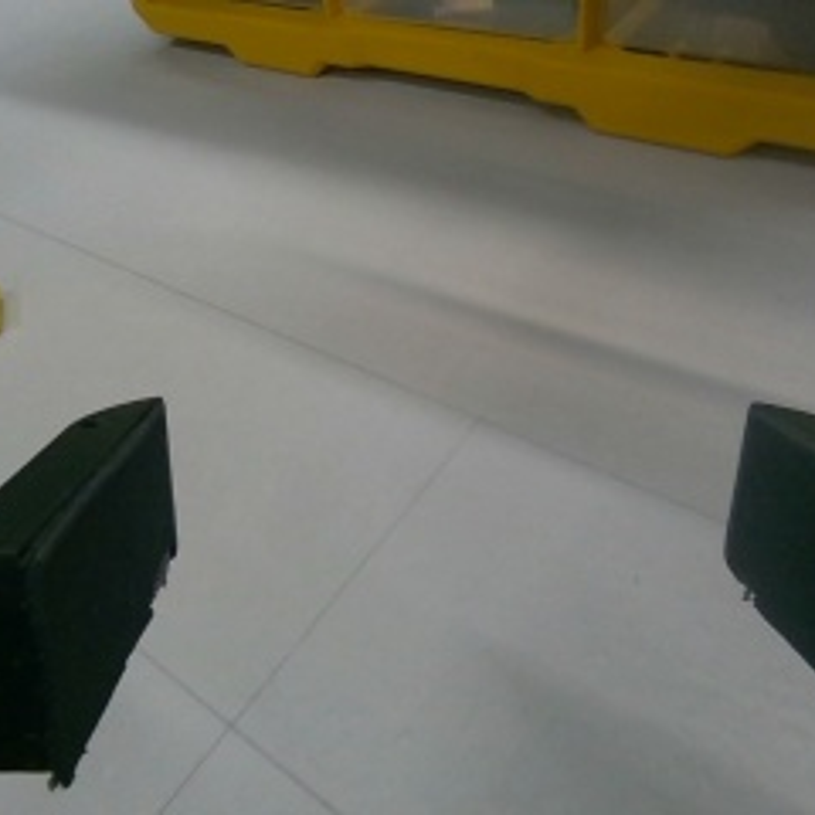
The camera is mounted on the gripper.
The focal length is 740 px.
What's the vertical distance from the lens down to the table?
Roughly 5.8 inches
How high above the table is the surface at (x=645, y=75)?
Roughly 0.9 inches
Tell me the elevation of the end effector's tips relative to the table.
Roughly 2.2 inches
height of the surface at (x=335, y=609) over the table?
Roughly 0.0 inches
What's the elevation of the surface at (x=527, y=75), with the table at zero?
Roughly 0.7 inches
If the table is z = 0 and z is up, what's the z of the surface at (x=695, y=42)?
Roughly 1.2 inches
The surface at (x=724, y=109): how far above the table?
Roughly 0.7 inches
